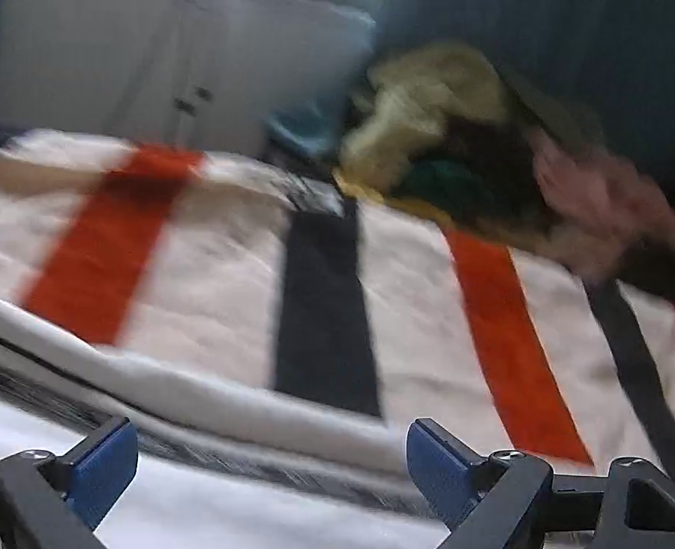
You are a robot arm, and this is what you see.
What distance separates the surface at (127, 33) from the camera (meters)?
approx. 1.52 metres

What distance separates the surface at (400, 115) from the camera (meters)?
approx. 1.37 metres

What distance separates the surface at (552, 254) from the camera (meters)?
approx. 1.33 metres

